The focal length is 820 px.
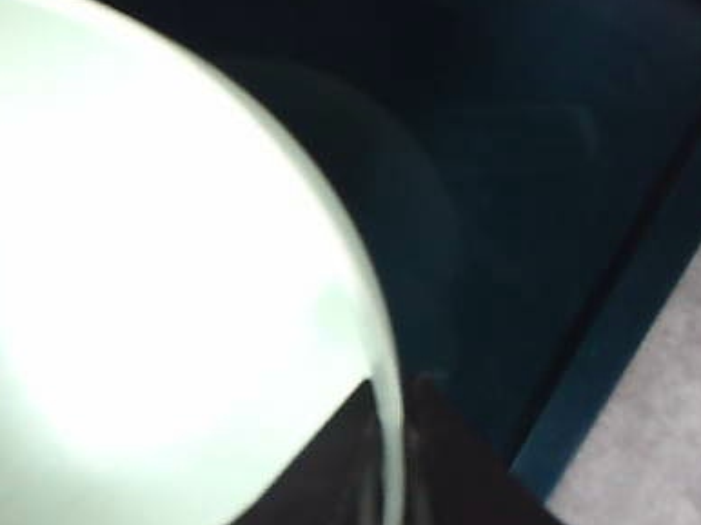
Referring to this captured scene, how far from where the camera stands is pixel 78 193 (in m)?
0.158

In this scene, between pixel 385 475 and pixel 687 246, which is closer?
pixel 385 475

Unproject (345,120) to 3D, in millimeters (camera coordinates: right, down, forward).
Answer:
(-1, -29, 164)

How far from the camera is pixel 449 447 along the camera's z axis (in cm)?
10.1

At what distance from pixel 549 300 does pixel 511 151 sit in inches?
1.19

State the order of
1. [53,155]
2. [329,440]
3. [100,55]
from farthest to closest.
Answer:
[53,155]
[100,55]
[329,440]

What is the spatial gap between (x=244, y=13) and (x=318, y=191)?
0.075 m

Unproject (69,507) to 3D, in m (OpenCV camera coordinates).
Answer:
(-0.054, 0.047, 0.166)

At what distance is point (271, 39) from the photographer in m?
0.164

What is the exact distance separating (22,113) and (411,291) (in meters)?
0.079

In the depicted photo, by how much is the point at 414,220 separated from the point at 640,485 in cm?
7.0

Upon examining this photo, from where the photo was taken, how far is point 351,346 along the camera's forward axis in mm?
140

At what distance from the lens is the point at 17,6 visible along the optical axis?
121 mm

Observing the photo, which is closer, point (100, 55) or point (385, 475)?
point (385, 475)

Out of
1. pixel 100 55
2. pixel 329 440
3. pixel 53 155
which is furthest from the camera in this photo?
pixel 53 155

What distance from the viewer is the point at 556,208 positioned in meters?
0.158

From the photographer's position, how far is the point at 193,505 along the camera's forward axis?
0.524 feet

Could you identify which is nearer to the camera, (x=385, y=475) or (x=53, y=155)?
(x=385, y=475)

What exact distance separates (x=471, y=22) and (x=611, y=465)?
0.093 metres

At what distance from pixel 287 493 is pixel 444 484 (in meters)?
0.017

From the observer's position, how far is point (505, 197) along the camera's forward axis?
0.160m

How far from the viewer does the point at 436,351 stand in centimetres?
16.6

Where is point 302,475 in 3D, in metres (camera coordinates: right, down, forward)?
(-0.005, 0.024, 0.096)
